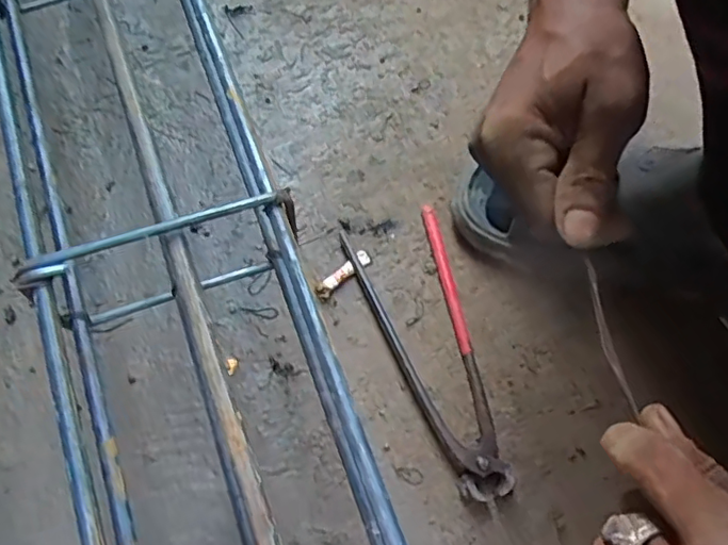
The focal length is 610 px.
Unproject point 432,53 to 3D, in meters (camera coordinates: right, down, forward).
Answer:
(0.060, -0.192, 0.540)

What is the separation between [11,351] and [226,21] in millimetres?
330

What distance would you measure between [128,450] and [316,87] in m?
0.32

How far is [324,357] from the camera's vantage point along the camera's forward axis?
0.986ft

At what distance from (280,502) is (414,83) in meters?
0.35

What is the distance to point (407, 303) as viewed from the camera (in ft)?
1.50

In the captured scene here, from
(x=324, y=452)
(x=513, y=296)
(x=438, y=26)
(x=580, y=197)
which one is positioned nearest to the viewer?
(x=580, y=197)

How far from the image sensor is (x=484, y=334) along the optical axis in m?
0.45

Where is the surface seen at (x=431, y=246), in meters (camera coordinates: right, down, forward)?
(0.051, -0.020, 0.466)

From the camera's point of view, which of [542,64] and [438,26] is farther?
[438,26]

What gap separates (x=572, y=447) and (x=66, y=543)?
33.9cm

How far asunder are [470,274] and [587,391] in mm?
116

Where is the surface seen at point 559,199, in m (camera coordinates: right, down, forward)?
(0.081, -0.030, 0.258)

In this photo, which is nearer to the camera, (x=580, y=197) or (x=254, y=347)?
(x=580, y=197)

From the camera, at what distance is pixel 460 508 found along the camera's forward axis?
0.41m

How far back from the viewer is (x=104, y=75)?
53.6 cm

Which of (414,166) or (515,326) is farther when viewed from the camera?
(414,166)

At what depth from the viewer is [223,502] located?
400mm

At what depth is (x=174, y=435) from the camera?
16.35 inches

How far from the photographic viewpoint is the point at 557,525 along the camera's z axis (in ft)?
1.32

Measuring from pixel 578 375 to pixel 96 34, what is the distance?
1.636ft

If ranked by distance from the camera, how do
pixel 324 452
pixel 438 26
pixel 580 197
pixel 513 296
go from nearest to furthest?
pixel 580 197, pixel 324 452, pixel 513 296, pixel 438 26

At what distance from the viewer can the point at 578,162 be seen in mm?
254
